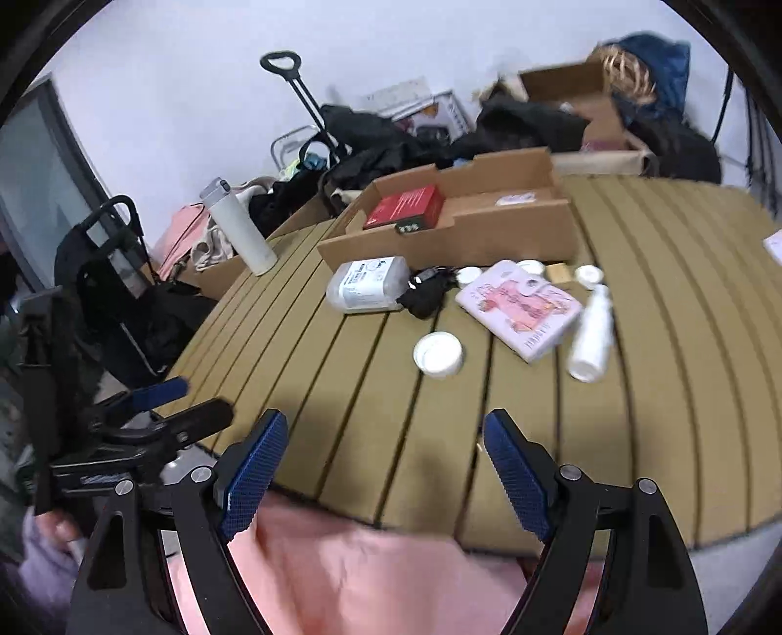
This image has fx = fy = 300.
Does `assert z(the white bottle seen at [592, 336]) >= z(the black pouch)` pass, with z the distance along the camera's optical axis?
=> no
To set a block down between the white bottle seen at [592, 336] and the white thermos in the image, which side of the white bottle seen at [592, 336] should it go on, left or right?
=> left
In a frame centered on the white bottle seen at [592, 336] with image x pointing right, is the x coordinate of the wipes pack negative or positive?
=> negative
If a curtain were drawn across the photo starting from the left edge, would the tan block seen at [558, 273] be hidden before the centre is?
=> no
A robot must accept the correct claim about distance to the camera. Which does it accept: the white thermos is nearer or the white bottle seen at [592, 336] is nearer?
=> the white bottle is nearer
To close the gap between the white jar and the tan block seen at [558, 273] by moving only the white jar, which way should the arm slide it in the image, left or right?
=> right
